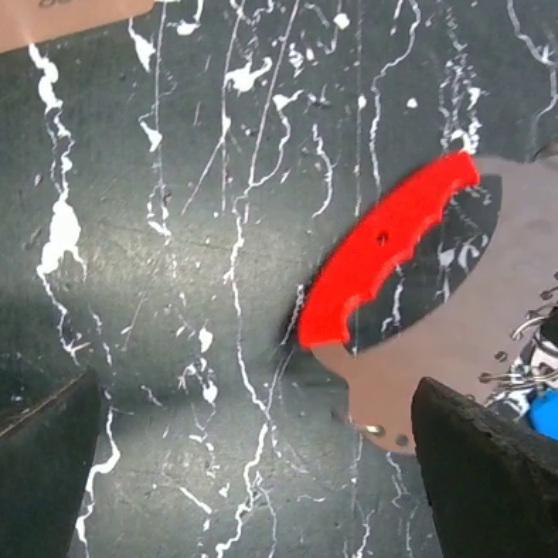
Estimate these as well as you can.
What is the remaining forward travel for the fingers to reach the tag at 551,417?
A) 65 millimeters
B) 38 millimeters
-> A
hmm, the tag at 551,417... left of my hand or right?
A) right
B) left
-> A
